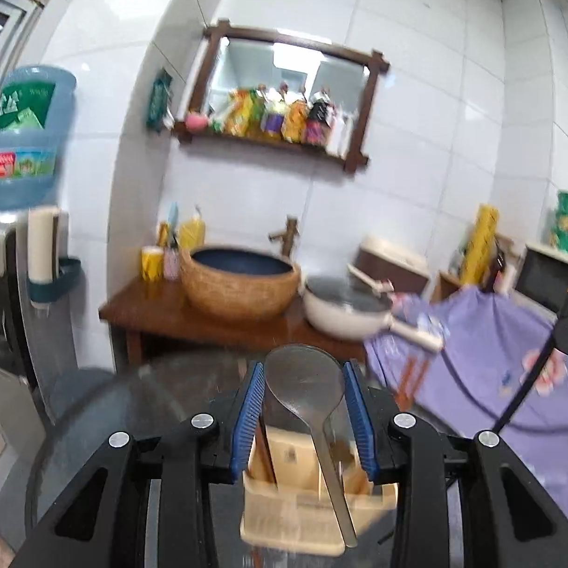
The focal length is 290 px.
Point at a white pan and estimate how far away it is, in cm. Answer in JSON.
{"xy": [348, 311], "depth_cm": 77.8}
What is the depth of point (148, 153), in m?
0.781
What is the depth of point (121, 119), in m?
0.554
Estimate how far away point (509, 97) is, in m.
0.945
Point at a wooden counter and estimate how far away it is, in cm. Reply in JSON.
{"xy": [194, 315], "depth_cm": 78.2}
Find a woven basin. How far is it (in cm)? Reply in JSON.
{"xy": [241, 278], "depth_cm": 73.2}
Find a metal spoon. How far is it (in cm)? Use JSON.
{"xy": [306, 390], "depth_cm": 12.6}
